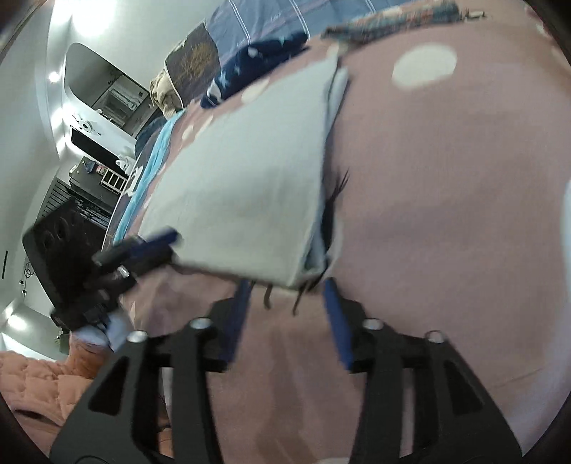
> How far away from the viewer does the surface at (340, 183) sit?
Roughly 0.150 m from the viewpoint.
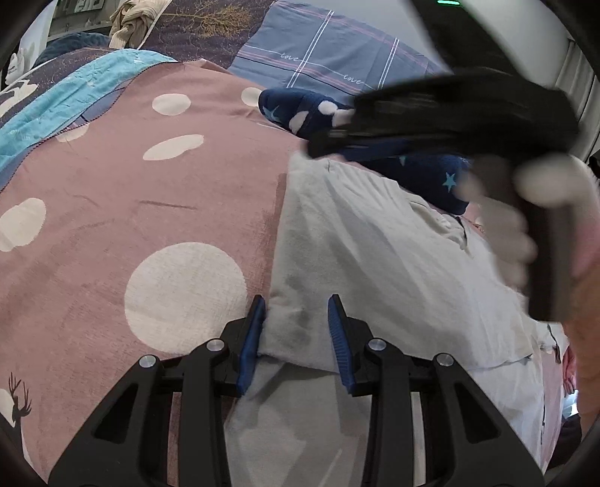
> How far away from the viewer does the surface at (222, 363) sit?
Roughly 0.073 m from the viewpoint.
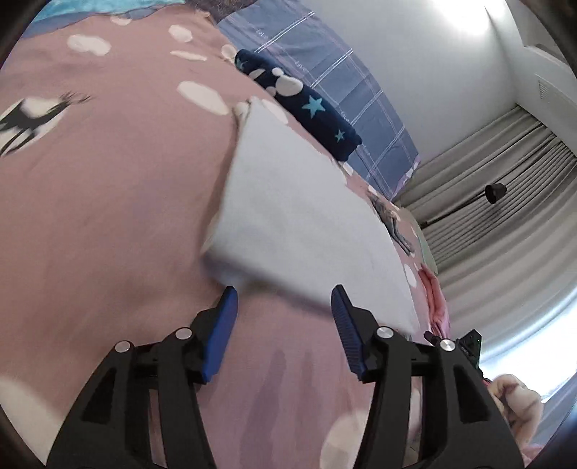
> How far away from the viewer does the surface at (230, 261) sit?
Roughly 0.119 m from the viewpoint.
